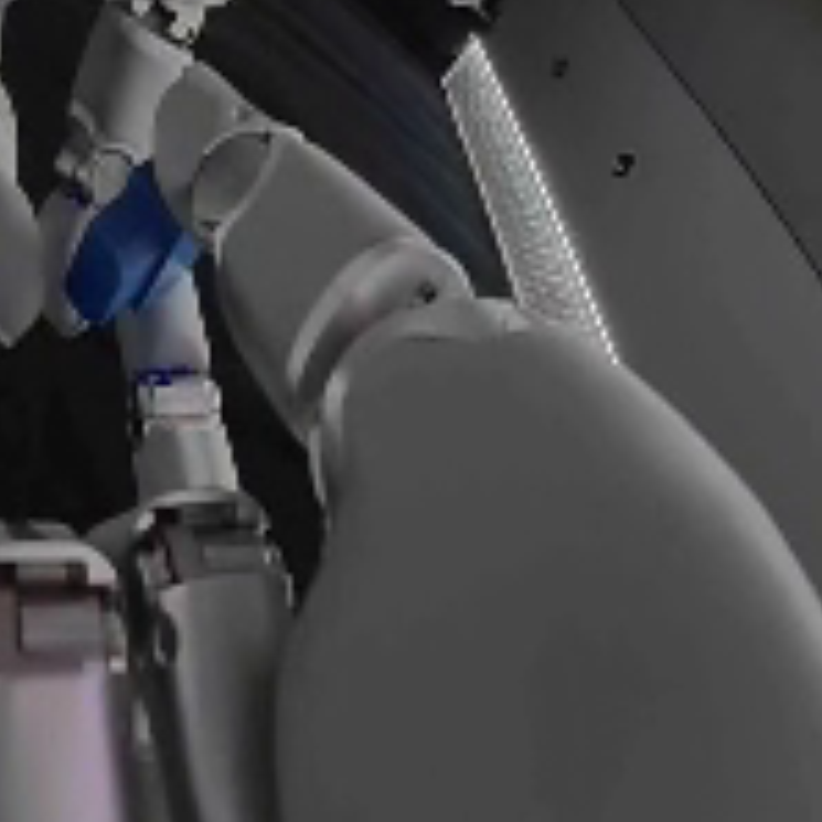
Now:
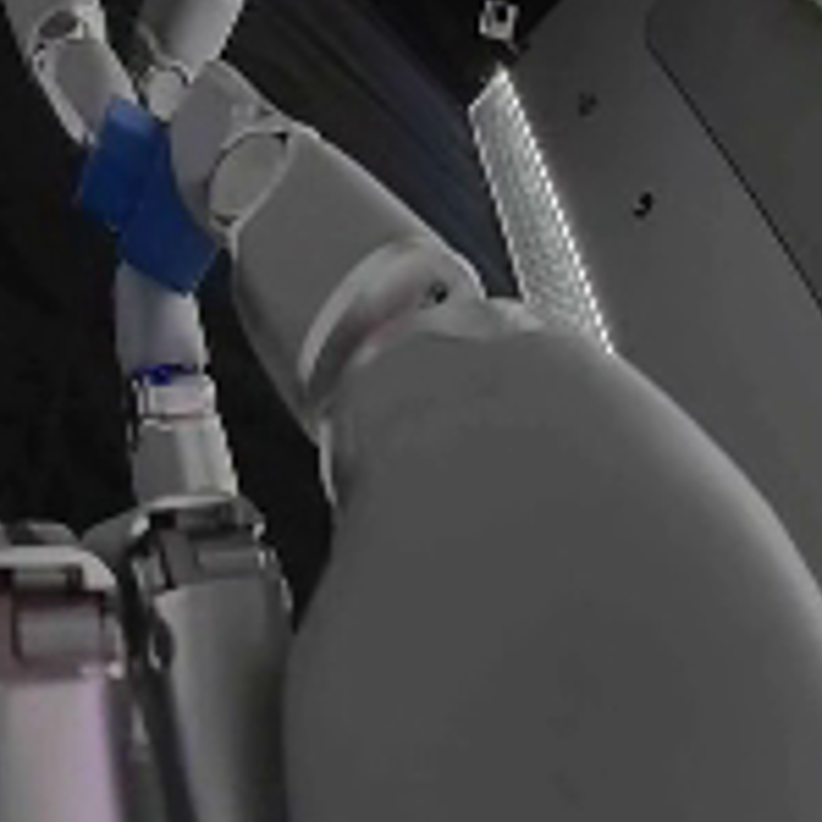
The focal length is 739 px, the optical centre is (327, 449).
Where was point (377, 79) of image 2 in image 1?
[350, 58]
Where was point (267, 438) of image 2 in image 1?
[259, 442]
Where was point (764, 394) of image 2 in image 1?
[753, 347]
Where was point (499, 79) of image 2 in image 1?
[471, 48]
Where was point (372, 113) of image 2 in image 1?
[346, 92]
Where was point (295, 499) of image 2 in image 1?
[292, 501]
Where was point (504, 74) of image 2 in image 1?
[476, 42]
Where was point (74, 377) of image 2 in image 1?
[56, 391]
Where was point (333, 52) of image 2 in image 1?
[305, 36]
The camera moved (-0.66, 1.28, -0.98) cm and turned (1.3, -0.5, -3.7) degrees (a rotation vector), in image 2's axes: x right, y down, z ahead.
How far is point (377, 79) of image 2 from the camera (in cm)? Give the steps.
In image 1: (350, 58)
Lens distortion: too large to triangulate
Depth ≈ 226.8 cm
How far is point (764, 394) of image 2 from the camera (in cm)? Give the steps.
In image 1: (753, 347)
Lens distortion: too large to triangulate
Depth ≈ 151.2 cm
